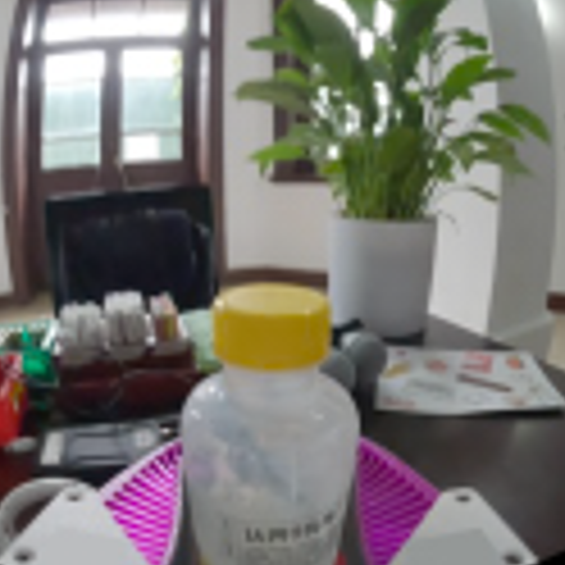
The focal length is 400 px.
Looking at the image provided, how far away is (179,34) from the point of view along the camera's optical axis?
4057mm

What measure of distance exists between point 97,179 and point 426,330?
454.0 cm

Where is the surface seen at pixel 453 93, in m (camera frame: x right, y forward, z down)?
(0.267, 0.527, -0.291)

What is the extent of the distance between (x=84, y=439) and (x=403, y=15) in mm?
660

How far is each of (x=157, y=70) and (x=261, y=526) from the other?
5.007 m

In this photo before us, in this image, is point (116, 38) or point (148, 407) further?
point (116, 38)

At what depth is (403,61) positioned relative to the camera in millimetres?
547

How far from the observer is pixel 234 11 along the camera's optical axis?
401.1 cm

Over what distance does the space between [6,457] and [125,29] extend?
498.4 cm

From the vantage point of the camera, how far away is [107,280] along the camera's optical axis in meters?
1.006

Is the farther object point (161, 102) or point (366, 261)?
point (161, 102)

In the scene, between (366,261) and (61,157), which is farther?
(61,157)

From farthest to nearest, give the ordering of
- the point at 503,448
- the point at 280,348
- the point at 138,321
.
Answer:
the point at 138,321
the point at 503,448
the point at 280,348

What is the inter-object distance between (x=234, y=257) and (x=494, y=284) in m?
3.957

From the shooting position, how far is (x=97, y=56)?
376.0 cm

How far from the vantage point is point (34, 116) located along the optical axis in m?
3.627

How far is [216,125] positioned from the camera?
4400mm

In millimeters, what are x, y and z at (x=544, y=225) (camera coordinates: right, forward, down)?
(1035, 1311, -222)

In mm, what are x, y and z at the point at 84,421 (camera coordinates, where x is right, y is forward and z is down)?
(-191, 337, 136)

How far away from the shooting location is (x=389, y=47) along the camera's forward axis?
1.768 ft

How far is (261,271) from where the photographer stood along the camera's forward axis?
516.4 centimetres

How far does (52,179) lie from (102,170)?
626 millimetres

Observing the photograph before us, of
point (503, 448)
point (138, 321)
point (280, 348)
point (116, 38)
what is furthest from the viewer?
point (116, 38)
